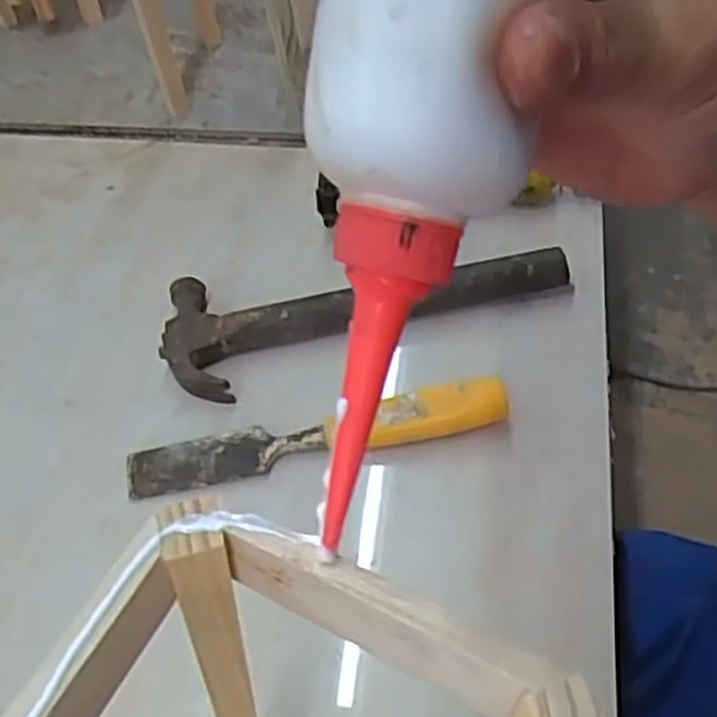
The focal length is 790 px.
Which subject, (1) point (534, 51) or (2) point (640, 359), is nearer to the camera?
(1) point (534, 51)

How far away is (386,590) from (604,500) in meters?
0.305

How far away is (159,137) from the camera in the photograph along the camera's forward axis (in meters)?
0.695

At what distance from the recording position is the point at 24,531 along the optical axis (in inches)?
19.09

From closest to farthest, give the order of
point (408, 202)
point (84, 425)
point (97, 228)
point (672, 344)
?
point (408, 202) < point (84, 425) < point (97, 228) < point (672, 344)

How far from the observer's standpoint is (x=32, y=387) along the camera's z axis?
0.539 m

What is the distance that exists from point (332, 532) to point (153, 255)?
458 millimetres

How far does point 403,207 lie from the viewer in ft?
0.570

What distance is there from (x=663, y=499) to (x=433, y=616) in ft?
3.660

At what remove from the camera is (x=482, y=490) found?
0.470 metres

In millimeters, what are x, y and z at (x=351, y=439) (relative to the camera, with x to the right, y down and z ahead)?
(-2, 19, 193)

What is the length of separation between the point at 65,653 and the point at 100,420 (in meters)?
0.354

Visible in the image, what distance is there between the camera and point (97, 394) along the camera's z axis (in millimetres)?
531

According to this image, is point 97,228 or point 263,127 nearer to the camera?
point 97,228

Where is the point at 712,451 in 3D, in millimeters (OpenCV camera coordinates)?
(556, 145, 1267)

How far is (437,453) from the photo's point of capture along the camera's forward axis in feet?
1.572

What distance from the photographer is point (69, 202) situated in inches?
25.87

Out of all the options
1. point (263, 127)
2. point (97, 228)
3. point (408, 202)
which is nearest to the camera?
point (408, 202)

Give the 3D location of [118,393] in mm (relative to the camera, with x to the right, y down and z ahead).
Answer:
(-160, 23, 530)

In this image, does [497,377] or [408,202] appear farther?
[497,377]

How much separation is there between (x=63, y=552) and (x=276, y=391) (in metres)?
0.162

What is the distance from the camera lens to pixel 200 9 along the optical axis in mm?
760

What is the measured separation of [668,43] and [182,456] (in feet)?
1.272
